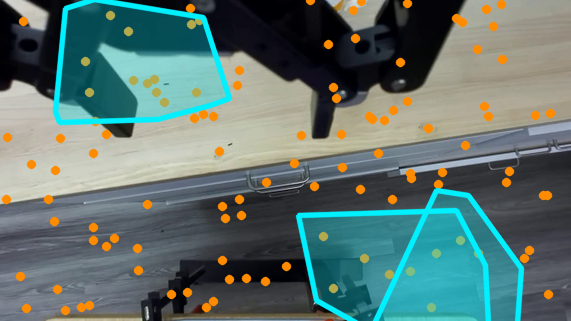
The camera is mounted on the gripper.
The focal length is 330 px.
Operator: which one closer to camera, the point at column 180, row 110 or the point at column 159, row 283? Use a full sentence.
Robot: Of the two, the point at column 180, row 110 and the point at column 159, row 283, the one nearest the camera is the point at column 180, row 110.
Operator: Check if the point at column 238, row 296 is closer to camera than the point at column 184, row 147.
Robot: No
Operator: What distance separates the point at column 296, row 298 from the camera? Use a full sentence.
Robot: The point at column 296, row 298 lies at roughly 1.29 metres from the camera.
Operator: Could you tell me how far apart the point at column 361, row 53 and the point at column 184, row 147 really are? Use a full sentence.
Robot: The distance separating the point at column 361, row 53 and the point at column 184, row 147 is roughly 0.38 metres.
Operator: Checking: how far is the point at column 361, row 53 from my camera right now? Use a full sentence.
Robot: In camera coordinates, the point at column 361, row 53 has a depth of 0.11 metres.
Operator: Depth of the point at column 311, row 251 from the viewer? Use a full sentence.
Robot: The point at column 311, row 251 lies at roughly 1.33 metres from the camera.
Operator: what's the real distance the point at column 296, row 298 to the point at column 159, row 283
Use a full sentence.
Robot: The point at column 296, row 298 and the point at column 159, row 283 sit about 0.55 metres from each other.
